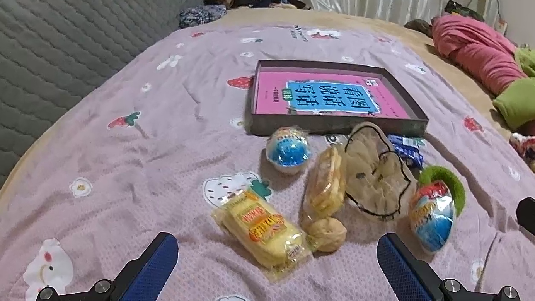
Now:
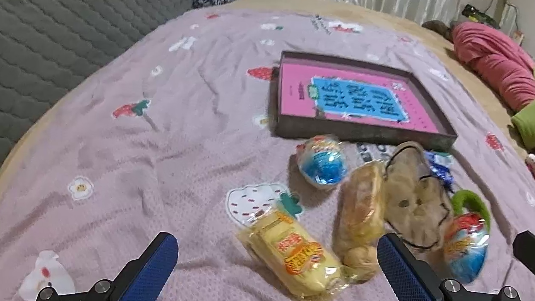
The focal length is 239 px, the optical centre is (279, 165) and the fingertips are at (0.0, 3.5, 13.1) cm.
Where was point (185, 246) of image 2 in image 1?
[167, 224]
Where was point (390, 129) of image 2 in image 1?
[359, 120]
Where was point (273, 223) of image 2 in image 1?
[240, 200]
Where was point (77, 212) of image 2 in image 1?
[77, 207]
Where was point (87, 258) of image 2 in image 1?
[84, 241]
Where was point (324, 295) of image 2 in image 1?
[288, 263]
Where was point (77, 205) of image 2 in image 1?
[77, 201]
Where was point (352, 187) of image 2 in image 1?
[315, 168]
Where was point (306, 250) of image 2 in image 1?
[268, 220]
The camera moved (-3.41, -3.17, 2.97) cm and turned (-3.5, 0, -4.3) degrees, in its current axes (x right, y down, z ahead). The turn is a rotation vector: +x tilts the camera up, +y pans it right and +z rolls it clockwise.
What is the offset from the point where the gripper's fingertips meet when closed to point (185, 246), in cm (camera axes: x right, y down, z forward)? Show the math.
Match in image 1: (167, 224)
Lens distortion: large, but it has little effect on this depth
Without the rotation = (167, 224) rotated by (3.5, 0, 4.3) degrees = (165, 200)
Disparity in y = 200 - 246 = -46 px
Pixels from centre = 200 - 165 = 35 px
Depth = (focal length × move down - pixels from centre × move ahead) / disparity = (239 × (-3.17) - 35 × 2.97) / (-46) = (-757.63 - 103.95) / (-46) = -861.58 / (-46) = 18.7 cm
Right of the camera ≈ -8.1 cm
Down from the camera ≈ 7.0 cm
From the fingertips = (right, down, depth) - fingertips = (-8.1, 7.0, 18.7) - (0.0, 3.5, 13.1) = (-8.1, 3.5, 5.6) cm
Between the fingers? no
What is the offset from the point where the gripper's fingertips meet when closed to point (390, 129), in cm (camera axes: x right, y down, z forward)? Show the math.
Match in image 1: (359, 120)
Lens distortion: too large to triangulate
Estimated depth ≈ 31.5 cm
Right of the camera ≈ 15.9 cm
Down from the camera ≈ -5.1 cm
From the fingertips = (right, down, depth) - fingertips = (15.9, -5.1, 31.5) - (0.0, 3.5, 13.1) = (15.9, -8.6, 18.4) cm
Between the fingers? no
